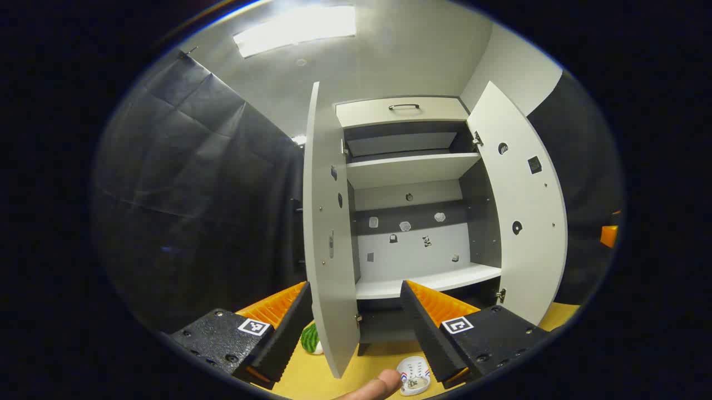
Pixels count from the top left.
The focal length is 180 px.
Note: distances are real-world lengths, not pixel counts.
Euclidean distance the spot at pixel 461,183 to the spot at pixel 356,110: 53.9 cm
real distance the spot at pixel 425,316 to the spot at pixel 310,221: 18.1 cm
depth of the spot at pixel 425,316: 7.9 cm
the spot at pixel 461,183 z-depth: 67.4 cm
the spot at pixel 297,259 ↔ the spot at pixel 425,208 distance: 71.3 cm
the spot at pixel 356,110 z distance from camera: 56.6 cm
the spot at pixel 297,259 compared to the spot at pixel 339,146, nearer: the spot at pixel 339,146
